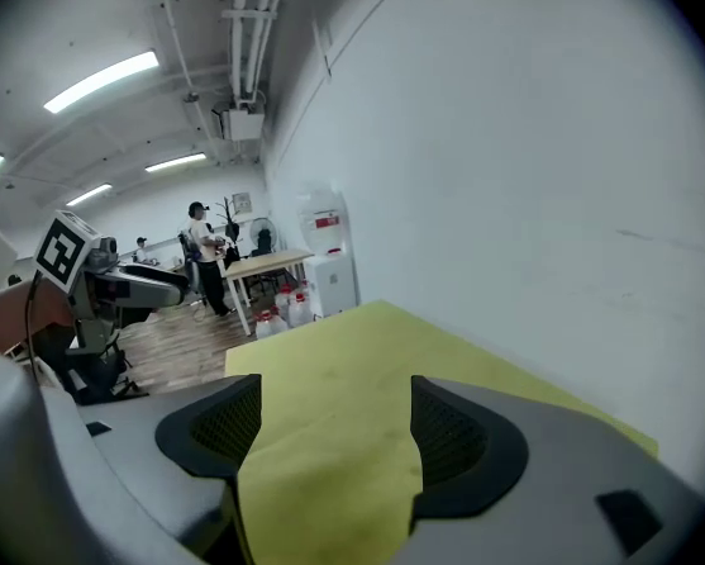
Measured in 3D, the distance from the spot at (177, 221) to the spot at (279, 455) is 5184 millimeters.
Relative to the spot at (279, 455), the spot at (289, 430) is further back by 47 millimeters.
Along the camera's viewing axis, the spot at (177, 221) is 3264 millimeters out.
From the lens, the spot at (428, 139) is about 577 millimeters away.
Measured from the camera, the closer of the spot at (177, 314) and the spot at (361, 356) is the spot at (361, 356).
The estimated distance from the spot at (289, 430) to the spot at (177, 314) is 3839 millimeters.
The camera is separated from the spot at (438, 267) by 711 millimeters.
